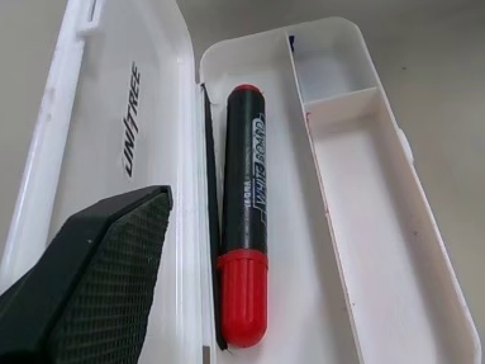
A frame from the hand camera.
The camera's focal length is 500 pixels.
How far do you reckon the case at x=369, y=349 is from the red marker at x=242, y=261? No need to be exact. 5 centimetres
